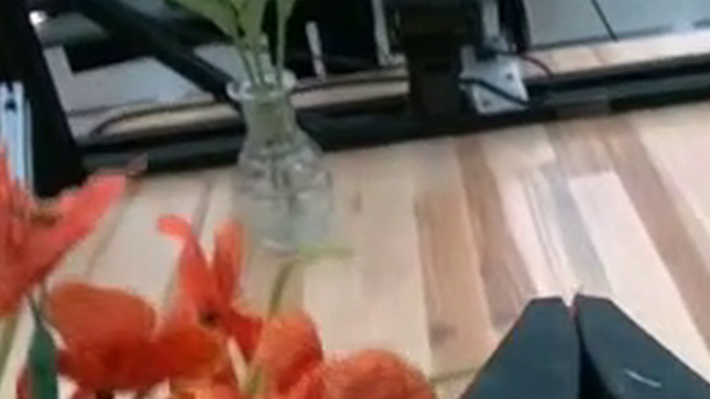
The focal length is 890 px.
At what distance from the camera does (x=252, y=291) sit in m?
0.68

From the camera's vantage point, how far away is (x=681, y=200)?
687mm

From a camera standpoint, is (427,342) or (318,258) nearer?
(427,342)

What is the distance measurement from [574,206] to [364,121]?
245mm

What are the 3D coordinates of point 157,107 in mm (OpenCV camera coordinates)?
(-205, -98, 975)

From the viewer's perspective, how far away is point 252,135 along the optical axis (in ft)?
2.21

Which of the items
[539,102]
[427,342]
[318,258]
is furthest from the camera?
[539,102]

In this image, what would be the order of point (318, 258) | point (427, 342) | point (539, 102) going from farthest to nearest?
point (539, 102) > point (318, 258) > point (427, 342)

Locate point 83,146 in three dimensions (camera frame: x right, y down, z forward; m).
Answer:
(-0.260, -0.053, 0.907)

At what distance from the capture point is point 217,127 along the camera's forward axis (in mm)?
900

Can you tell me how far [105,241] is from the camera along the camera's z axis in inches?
30.83

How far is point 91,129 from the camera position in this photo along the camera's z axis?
37.55 inches

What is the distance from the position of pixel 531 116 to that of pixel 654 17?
9.961 ft

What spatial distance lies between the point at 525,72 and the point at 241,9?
419mm

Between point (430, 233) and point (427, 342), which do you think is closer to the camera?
point (427, 342)

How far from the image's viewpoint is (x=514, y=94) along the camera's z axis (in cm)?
85.3

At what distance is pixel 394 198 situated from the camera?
768 mm

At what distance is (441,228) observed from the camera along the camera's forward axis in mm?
717

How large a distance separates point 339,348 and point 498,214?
19.2 centimetres

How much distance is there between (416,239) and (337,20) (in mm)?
503

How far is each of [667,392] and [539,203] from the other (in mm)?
659

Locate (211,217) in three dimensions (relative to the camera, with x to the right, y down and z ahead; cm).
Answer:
(-12.0, 1.5, 78.9)
